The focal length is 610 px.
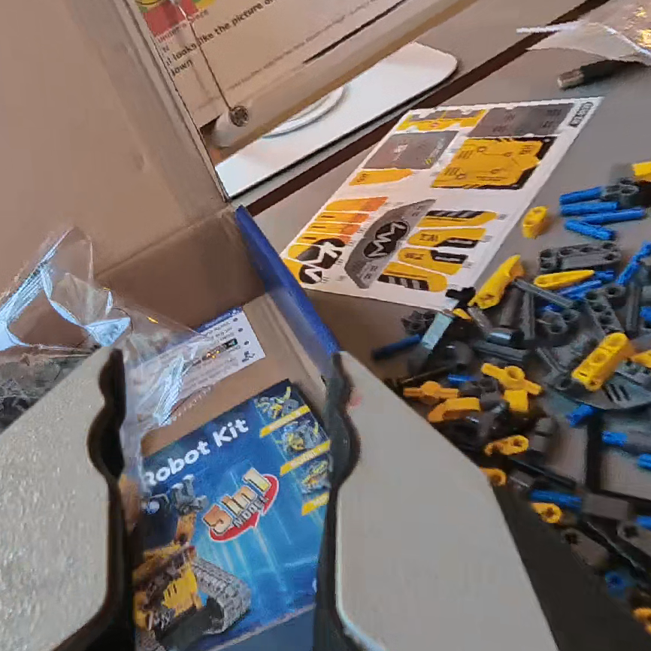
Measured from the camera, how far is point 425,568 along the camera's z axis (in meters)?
0.078

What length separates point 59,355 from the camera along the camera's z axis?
28.8 cm

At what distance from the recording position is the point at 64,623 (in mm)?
63

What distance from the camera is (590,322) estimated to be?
0.925 ft

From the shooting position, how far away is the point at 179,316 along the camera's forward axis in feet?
1.150

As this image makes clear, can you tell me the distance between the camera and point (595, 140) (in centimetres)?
38.5

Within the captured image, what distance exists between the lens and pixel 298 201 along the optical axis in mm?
442

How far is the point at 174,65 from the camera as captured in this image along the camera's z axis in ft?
1.242
